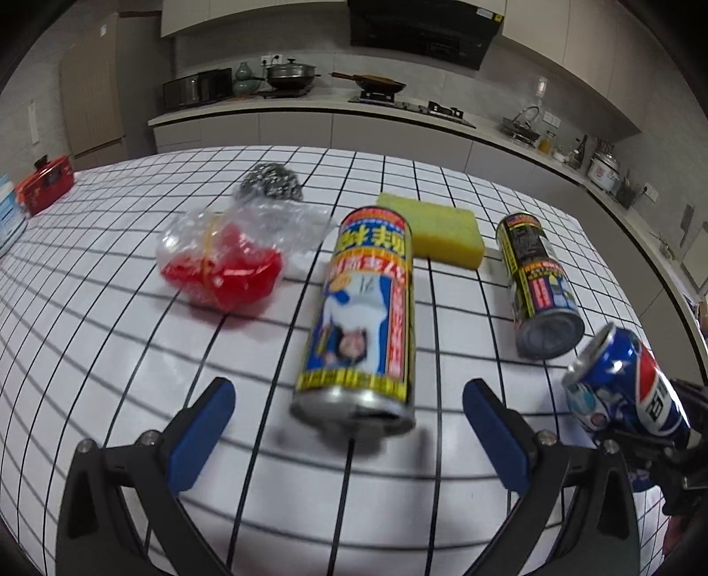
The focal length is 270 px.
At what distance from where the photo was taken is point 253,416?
0.126m

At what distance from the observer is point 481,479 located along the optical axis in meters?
0.109

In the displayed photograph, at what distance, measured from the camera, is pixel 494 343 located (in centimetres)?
16.9

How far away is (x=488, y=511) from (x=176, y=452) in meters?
0.146

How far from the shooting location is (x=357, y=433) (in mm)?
116

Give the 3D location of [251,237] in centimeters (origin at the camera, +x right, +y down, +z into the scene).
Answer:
(-5.9, -4.1, 15.7)

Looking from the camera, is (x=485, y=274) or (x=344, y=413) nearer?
(x=344, y=413)

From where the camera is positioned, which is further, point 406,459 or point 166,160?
point 166,160

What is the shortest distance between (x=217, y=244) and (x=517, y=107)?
2.247 m

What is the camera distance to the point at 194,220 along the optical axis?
0.498 feet

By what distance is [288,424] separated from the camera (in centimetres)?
12.6

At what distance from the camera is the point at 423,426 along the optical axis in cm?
13.0

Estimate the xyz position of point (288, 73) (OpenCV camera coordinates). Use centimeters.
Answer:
(-35.4, -140.3, 118.4)

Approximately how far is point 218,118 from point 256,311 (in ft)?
5.605

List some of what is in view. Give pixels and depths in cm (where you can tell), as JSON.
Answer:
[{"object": "lidded steel pot", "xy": [291, 73], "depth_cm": 118.8}, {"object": "long pale counter", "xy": [398, 118], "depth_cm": 118.0}, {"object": "dark wok", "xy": [376, 83], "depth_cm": 118.1}, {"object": "black extractor hood", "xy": [424, 31]}]

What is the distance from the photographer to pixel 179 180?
0.993 feet

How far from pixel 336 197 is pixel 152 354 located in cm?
23.2

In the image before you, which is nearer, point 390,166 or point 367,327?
point 367,327
